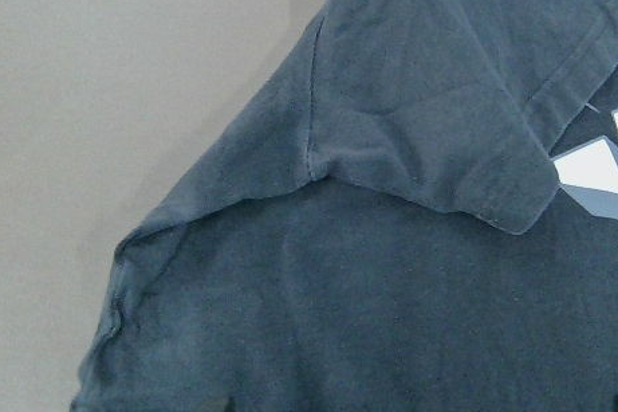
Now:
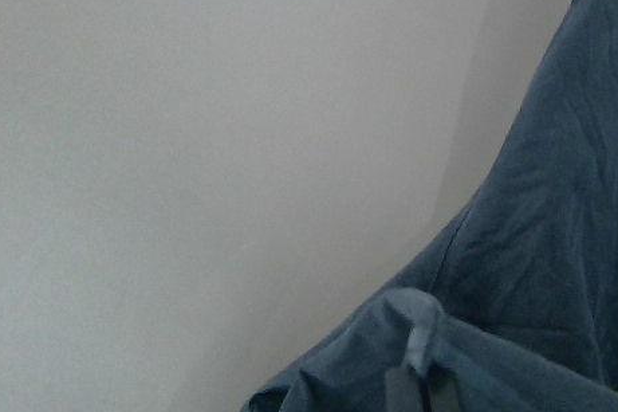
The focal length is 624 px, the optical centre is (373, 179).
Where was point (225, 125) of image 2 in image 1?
[8, 37]
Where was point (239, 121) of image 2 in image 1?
[25, 30]
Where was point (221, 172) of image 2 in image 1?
[14, 93]
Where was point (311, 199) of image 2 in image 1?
[147, 102]
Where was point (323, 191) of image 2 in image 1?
[161, 90]
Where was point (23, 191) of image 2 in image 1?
out of view
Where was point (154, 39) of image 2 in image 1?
out of view
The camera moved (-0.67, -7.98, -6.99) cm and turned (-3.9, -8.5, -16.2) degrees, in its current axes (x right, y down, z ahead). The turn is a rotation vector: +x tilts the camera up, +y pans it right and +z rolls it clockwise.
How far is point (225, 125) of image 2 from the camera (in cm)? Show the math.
In image 1: (8, 37)
Lens distortion: small
Without the rotation = (8, 37) rotated by (3.9, 8.5, 16.2) degrees = (171, -77)
Parallax in y = -77 - 125 = -202 px
Pixels from centre = -77 - 179 = -256 px
Depth = (focal length × move down - pixels from centre × move ahead) / parallax = (624 × (-7.98) - (-256) × (-6.99)) / (-202) = (-4979.52 - 1789.44) / (-202) = -6768.96 / (-202) = 33.5 cm
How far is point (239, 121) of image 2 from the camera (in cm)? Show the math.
In image 1: (25, 30)
Lens distortion: small
Without the rotation = (25, 30) rotated by (3.9, 8.5, 16.2) degrees = (188, -80)
Parallax in y = -80 - 121 = -201 px
Pixels from centre = -80 - 179 = -259 px
Depth = (focal length × move down - pixels from centre × move ahead) / parallax = (624 × (-7.98) - (-259) × (-6.99)) / (-201) = (-4979.52 - 1810.41) / (-201) = -6789.93 / (-201) = 33.8 cm
